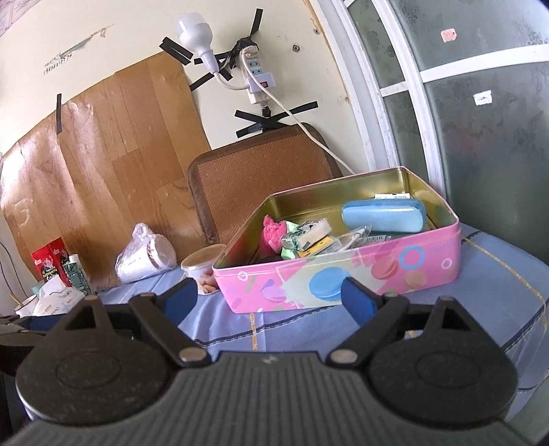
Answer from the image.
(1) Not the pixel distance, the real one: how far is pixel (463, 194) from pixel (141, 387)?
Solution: 54.6 centimeters.
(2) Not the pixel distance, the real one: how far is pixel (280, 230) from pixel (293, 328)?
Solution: 18.4 centimeters.
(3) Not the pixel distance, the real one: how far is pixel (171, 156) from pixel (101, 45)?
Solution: 43.6 centimeters.
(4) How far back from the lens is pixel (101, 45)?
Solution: 49.3 centimeters.
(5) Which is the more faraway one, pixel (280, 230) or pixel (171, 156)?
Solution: Pixel (171, 156).
